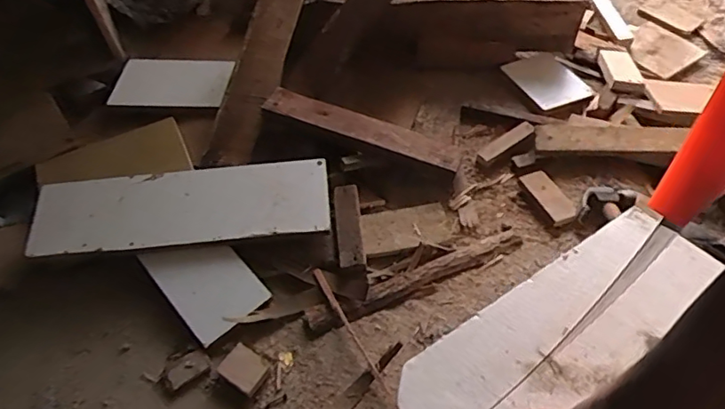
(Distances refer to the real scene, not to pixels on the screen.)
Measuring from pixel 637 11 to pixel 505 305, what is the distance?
963 millimetres

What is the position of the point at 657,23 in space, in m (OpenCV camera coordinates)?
(0.590, -0.361, 1.087)

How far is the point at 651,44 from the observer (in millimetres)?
1043

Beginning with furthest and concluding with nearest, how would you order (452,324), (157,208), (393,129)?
(393,129)
(157,208)
(452,324)

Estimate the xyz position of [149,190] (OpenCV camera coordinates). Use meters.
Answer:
(-0.303, -0.020, 0.774)

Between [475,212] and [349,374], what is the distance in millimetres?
297

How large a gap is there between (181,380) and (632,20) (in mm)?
1052

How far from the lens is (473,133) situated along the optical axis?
885 mm

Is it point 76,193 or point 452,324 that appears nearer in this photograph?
point 452,324

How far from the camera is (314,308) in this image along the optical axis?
698 mm

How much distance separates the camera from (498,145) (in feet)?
2.776

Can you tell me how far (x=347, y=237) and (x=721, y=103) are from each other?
0.582 m

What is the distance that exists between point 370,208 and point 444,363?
1.413 ft

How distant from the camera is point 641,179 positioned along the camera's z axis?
79.5cm

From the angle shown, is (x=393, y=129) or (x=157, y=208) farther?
(x=393, y=129)

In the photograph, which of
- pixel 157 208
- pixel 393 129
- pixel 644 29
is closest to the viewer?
pixel 157 208

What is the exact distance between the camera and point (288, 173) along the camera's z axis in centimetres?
78.3

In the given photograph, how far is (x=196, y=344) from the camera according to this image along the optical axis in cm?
67.5

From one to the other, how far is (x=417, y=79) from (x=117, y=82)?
52.1 centimetres

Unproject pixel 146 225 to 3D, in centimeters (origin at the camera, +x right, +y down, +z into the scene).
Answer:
(-29.5, 2.8, 74.2)

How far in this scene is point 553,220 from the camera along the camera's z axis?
77.3cm

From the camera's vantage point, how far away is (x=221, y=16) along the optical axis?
1.108 meters

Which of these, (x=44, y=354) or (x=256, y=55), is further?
(x=256, y=55)
